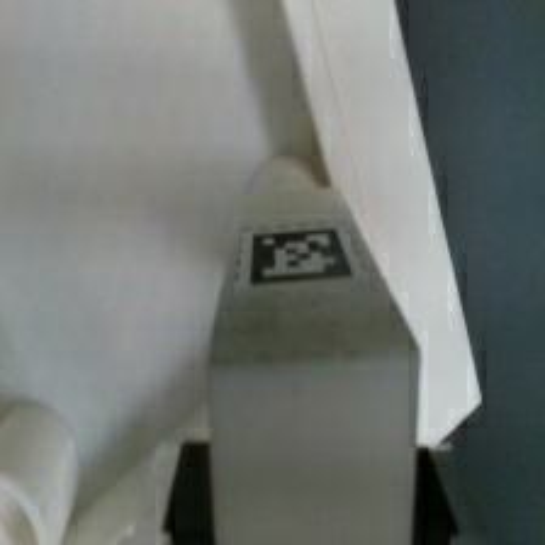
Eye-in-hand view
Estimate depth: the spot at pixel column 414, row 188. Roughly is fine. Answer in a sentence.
The spot at pixel column 414, row 188 appears at a camera distance of 12 cm.
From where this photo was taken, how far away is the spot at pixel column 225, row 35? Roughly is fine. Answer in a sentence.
In this image, the depth of the spot at pixel column 225, row 35 is roughly 13 cm.
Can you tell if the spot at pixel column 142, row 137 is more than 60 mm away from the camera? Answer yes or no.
Yes
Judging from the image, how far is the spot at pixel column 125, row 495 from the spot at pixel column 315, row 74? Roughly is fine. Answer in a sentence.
Between the spot at pixel column 125, row 495 and the spot at pixel column 315, row 74, the distance is 11 cm.
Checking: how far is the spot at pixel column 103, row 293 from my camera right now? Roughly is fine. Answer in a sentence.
The distance between the lens and the spot at pixel column 103, row 293 is 15 cm.
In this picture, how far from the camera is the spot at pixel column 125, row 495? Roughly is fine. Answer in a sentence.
The spot at pixel column 125, row 495 has a depth from the camera of 15 cm.
